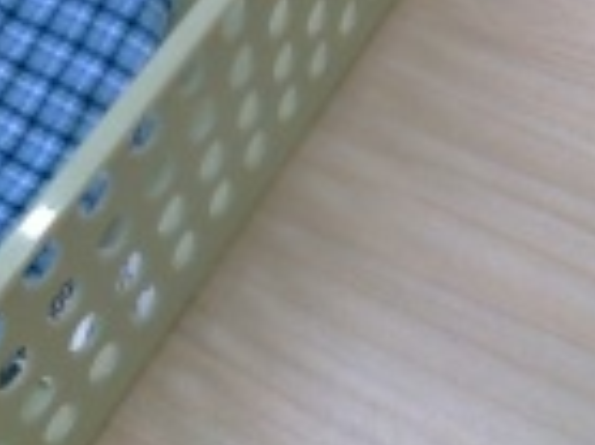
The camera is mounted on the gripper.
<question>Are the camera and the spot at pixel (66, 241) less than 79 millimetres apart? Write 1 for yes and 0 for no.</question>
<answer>0</answer>
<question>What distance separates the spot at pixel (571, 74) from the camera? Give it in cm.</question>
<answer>24.6</answer>
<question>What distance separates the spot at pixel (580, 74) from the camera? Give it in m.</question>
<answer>0.246</answer>
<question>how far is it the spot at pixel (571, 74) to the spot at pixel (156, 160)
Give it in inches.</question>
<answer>4.9</answer>
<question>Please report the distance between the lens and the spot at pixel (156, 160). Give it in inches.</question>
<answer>6.8</answer>
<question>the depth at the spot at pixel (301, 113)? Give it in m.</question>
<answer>0.233</answer>
